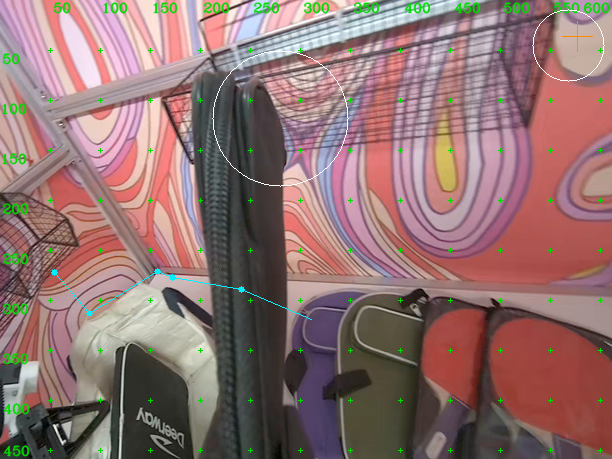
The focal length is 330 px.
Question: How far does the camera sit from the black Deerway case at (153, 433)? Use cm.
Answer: 41.8 cm.

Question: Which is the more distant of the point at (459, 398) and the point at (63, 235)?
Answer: The point at (63, 235).

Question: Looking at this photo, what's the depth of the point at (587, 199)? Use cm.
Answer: 55.6 cm.

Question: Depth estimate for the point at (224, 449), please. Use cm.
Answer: 6.8 cm.

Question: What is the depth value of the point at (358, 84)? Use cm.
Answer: 51.9 cm.

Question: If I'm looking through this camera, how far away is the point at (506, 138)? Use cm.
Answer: 52.7 cm.

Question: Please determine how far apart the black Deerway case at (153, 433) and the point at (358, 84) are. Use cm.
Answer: 55.6 cm.

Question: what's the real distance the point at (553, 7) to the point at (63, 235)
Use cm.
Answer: 88.1 cm.

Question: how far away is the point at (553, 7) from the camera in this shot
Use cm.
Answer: 43.2 cm.

